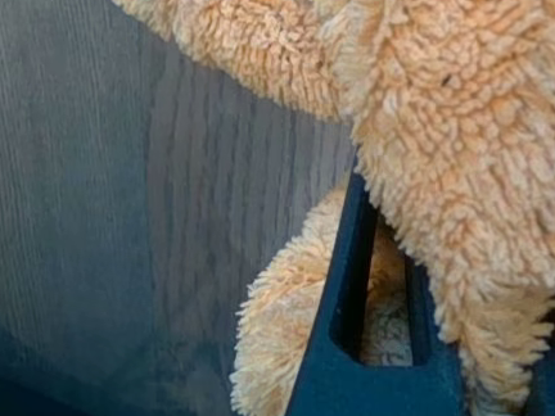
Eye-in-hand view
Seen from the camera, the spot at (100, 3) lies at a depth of 41.7 cm.
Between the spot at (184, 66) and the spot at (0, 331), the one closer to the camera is the spot at (184, 66).
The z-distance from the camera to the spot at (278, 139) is 43.8 cm.
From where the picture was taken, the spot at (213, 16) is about 13.0 cm away.
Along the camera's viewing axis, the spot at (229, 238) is 47.3 cm out.
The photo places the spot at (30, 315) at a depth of 52.4 cm.
